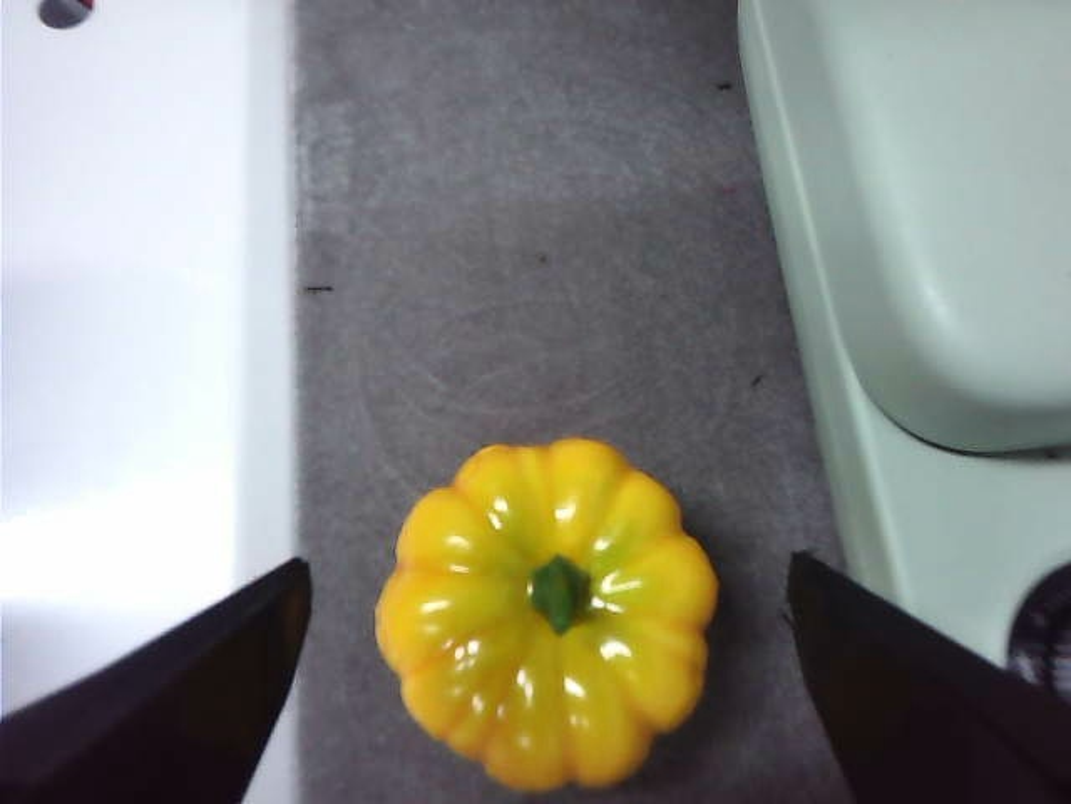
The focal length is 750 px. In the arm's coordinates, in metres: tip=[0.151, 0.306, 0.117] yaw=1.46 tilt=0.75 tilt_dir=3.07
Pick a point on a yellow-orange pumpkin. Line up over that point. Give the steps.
Yellow-orange pumpkin: pixel (548, 612)
Where the gripper would land: (557, 608)
Error right in the picture ≈ -0.002 m
Error up in the picture ≈ 0.000 m
Picture right, in the arm's axes = (cos(yaw), sin(yaw)) = (cos(1.46), sin(1.46)) = (0.111, 0.994)
Picture up, in the arm's axes = (-sin(yaw), cos(yaw)) = (-0.994, 0.111)
Move = error right * picture right + error up * picture up = -0.002 * (0.111, 0.994) + 0.000 * (-0.994, 0.111) = (0.000, -0.002) m
New position = tip + move = (0.151, 0.306) + (0.000, -0.002) = (0.151, 0.304) m
Distance to move = sqrt(0.000^2 + (-0.002)^2) = 0.002 m
Already lined up (within 0.02 m)? 0.002 < 0.02, so yes
